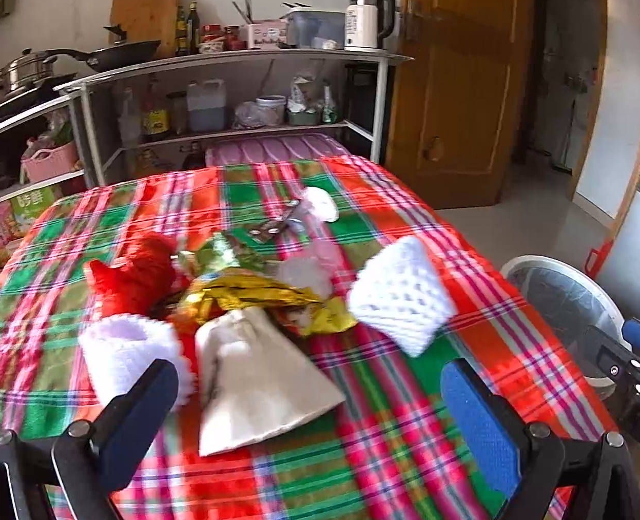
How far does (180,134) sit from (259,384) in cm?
124.8

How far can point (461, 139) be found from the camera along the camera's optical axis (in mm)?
1315

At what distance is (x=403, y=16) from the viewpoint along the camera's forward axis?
0.919 metres

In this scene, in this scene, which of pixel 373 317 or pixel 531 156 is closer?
pixel 373 317

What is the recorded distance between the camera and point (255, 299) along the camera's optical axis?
20.4cm

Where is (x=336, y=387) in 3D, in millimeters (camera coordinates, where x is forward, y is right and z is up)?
(185, 11, -79)

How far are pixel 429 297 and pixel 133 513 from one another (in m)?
0.214

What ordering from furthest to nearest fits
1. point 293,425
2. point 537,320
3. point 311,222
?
point 311,222, point 537,320, point 293,425

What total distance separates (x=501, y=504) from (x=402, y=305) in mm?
146

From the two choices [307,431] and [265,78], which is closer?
[307,431]

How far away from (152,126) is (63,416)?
47.42 inches

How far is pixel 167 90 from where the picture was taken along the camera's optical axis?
105.5 centimetres

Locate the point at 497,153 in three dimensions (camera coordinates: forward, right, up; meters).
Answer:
(1.423, 0.946, 0.571)

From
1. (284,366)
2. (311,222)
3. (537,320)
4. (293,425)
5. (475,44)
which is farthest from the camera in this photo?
(475,44)

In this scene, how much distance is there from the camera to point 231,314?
18.9cm

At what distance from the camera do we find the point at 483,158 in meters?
1.417

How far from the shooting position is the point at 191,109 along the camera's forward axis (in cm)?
107.6

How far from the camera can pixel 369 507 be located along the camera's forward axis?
129 millimetres

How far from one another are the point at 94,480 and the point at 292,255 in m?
0.273

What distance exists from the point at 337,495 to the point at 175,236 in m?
0.297

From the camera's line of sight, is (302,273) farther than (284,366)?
Yes

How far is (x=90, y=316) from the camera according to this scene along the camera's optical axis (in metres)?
0.217

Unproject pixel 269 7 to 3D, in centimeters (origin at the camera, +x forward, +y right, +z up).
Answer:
(90.3, -17.8, 95.6)
